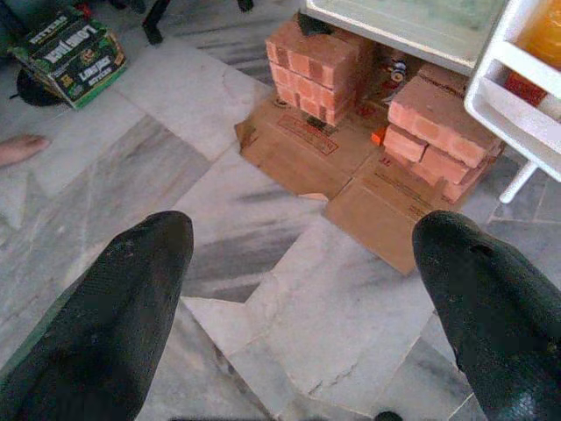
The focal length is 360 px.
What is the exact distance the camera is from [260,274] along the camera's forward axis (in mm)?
781

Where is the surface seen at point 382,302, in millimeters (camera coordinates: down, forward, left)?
(185, 721, -204)

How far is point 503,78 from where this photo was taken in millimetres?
510

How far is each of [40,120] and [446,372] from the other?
1270 millimetres

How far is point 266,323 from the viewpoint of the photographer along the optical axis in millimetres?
735

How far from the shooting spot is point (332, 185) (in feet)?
2.766

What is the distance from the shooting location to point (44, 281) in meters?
0.842

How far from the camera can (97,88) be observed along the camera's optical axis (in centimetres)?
107.9

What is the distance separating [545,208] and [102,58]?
4.019 feet

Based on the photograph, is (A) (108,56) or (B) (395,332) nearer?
(B) (395,332)

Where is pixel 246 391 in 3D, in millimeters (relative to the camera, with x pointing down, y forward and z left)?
(350, 685, 70)

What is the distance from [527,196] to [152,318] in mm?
902

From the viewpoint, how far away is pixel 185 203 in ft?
2.900

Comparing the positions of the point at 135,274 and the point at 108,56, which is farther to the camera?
the point at 108,56

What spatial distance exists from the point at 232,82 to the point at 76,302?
3.482ft

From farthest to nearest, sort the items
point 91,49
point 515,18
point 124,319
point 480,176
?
point 91,49 → point 480,176 → point 515,18 → point 124,319

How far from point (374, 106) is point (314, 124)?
16.6 cm

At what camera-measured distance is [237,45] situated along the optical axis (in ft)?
3.631

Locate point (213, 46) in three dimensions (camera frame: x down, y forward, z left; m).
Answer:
(-0.528, 1.120, 0.222)

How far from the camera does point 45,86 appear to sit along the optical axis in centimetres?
105.1

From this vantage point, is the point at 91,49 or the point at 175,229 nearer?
the point at 175,229

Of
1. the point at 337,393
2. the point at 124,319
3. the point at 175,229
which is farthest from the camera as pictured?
the point at 337,393

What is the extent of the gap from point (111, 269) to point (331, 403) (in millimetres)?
696
